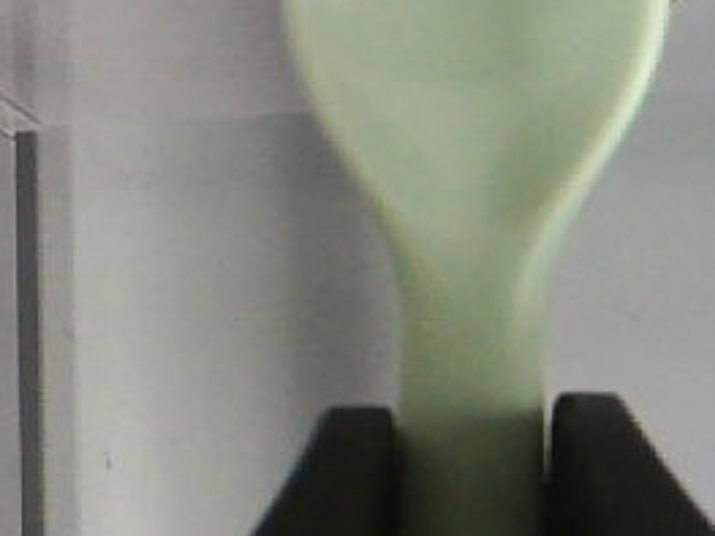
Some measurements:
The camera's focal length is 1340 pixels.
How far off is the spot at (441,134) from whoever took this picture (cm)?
Roughly 12.4 centimetres.
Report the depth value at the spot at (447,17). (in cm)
Roughly 12.6 centimetres.
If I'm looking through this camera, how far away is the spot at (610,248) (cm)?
Roughly 119.9 centimetres.
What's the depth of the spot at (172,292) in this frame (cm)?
Roughly 114.7 centimetres.
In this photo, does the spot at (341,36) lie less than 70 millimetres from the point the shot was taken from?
No.
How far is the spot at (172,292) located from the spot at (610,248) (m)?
Roughly 0.385 metres.
